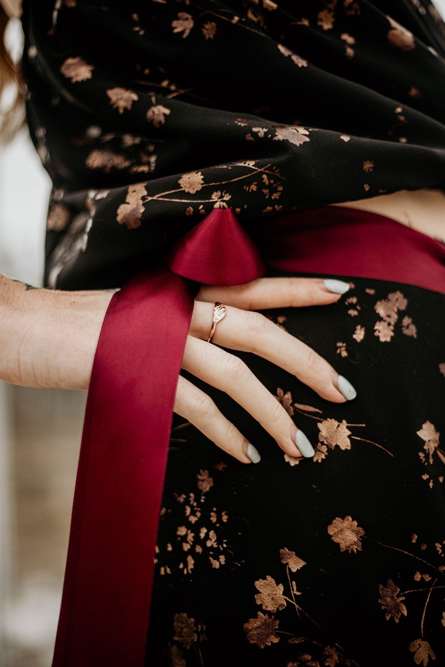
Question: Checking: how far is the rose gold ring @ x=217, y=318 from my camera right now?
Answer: About 9.5 in.

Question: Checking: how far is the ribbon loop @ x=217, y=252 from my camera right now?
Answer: About 9.2 in.

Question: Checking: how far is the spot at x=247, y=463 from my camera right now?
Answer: About 9.5 in.

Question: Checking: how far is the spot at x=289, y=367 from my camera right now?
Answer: About 9.4 in.

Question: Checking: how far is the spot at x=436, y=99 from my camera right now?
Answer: About 11.0 in.

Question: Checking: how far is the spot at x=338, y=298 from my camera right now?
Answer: About 9.7 in.

